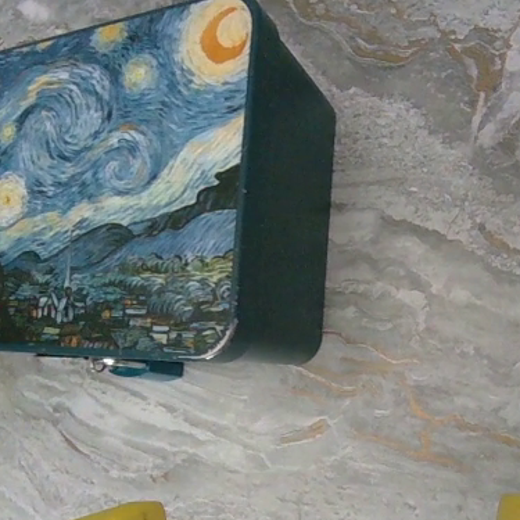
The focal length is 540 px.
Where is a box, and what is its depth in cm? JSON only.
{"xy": [125, 190], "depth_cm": 19.4}
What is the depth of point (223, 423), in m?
0.252
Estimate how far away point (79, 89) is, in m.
0.209
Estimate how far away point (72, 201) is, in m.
0.203
